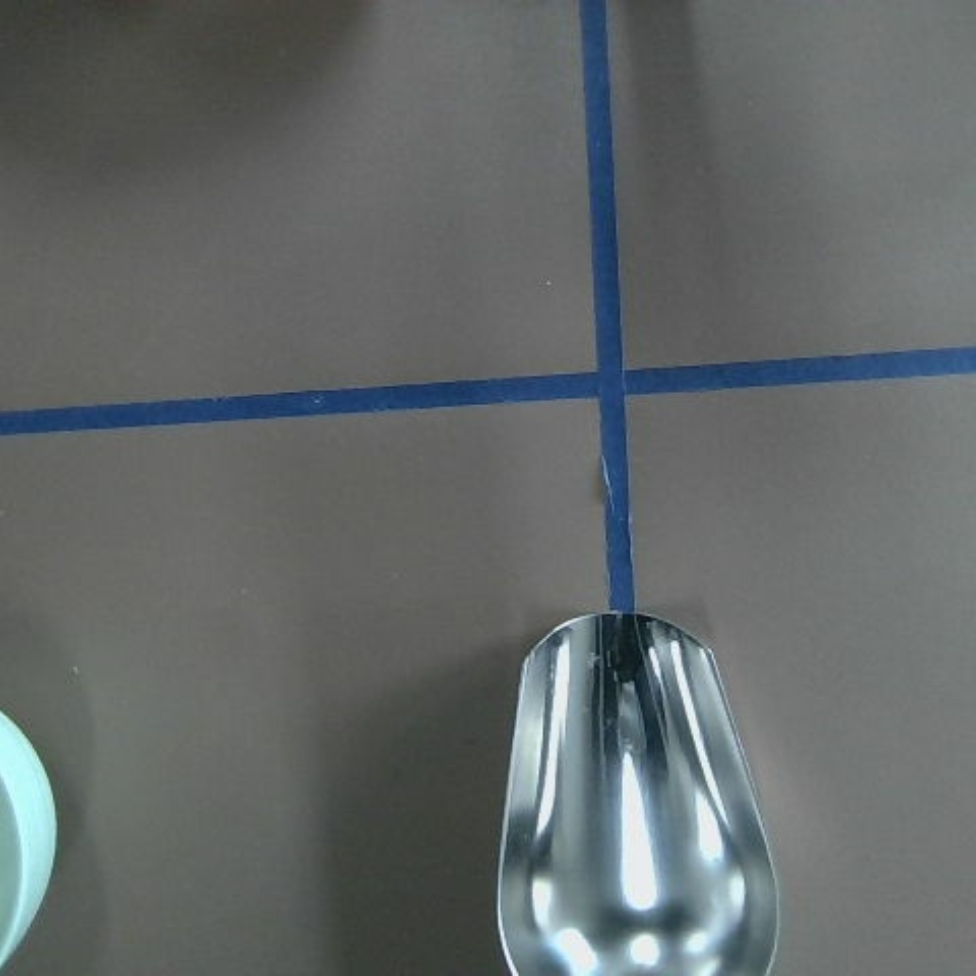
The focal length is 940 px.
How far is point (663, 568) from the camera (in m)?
0.37
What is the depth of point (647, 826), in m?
0.34
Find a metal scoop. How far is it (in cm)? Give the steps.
Location: (635, 869)
Opposite edges: (509, 795), (753, 795)
Size in pixels = 753 − 509 = 244 px
Physical size ≈ 9.1 cm
Distance = focal length × physical size / size in pixels = 940 × 9.1 / 244 = 35.1 cm
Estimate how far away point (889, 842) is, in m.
0.36
